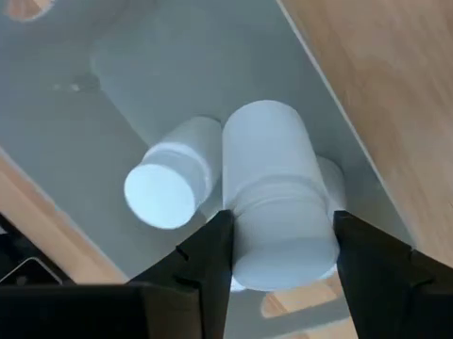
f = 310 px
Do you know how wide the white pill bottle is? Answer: 3.6 centimetres.
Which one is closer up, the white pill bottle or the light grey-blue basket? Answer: The white pill bottle.
